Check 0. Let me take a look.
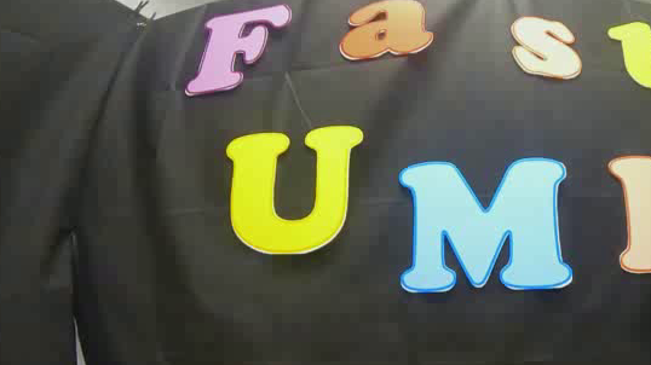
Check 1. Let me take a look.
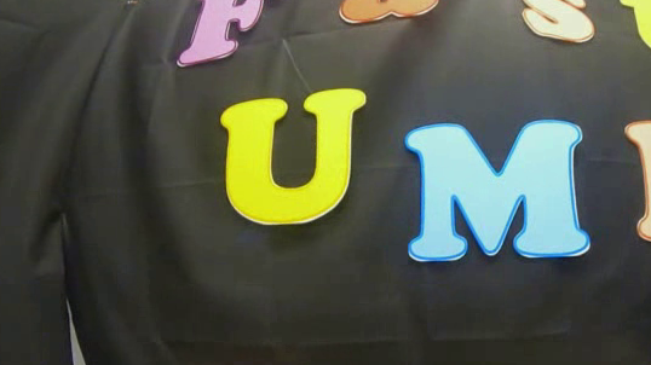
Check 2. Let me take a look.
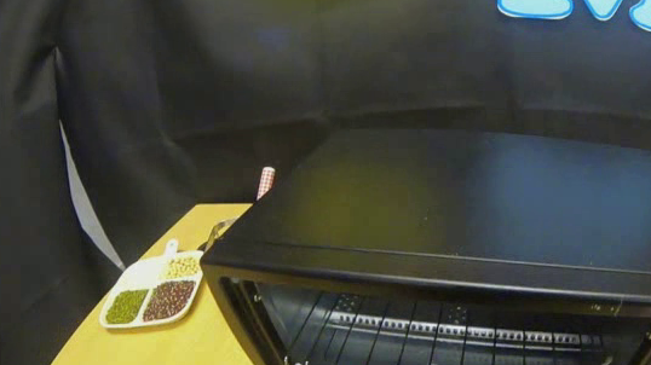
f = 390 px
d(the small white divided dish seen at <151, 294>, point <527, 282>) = 0.413 m
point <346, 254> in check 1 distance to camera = 0.681 m
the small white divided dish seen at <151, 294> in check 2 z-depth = 0.412 m
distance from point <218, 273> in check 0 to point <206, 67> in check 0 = 0.608 m
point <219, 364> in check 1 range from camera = 0.700 m
